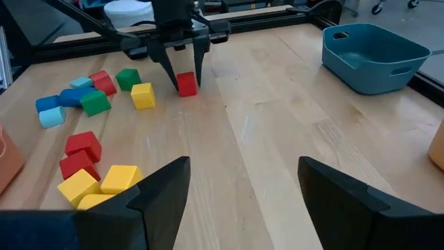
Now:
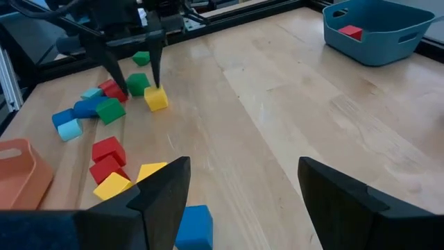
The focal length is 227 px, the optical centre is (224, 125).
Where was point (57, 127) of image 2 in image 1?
[39, 113]
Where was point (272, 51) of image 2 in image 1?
[269, 64]
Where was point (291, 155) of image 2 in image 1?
[264, 174]
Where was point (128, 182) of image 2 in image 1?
[95, 182]
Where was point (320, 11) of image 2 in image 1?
[322, 30]
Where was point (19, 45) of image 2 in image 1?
[17, 23]
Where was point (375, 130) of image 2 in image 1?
[353, 161]
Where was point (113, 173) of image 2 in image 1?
[82, 169]
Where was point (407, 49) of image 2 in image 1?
[400, 82]
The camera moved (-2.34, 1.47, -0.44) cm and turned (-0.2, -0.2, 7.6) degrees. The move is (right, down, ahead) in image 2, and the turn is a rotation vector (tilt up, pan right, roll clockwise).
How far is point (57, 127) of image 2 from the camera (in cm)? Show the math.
Same point in image 1: (39, 113)
Lens distortion: small
With the camera's turn undone = (39, 113) rotated by (0.2, 0.2, -7.6) degrees = (40, 137)
Shift in x = 40 - 57 = -17 px
Pixels from centre = 40 - 224 = -184 px
Depth = (focal length * move right - pixels from centre * move ahead) / shift = (227 * (-2.34) - (-184) * (-0.44)) / (-17) = (-531.18 - 80.96) / (-17) = -612.14 / (-17) = 36.0 cm
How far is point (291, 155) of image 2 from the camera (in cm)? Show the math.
Same point in image 1: (264, 174)
Lens distortion: small
With the camera's turn undone = (264, 174) rotated by (0.2, 0.2, -7.6) degrees = (271, 167)
Shift in x = 271 - 291 = -20 px
Pixels from centre = 271 - 224 = 47 px
Depth = (focal length * move right - pixels from centre * move ahead) / shift = (227 * (-2.34) - 47 * (-0.44)) / (-20) = (-531.18 - (-20.68)) / (-20) = -510.5 / (-20) = 25.5 cm
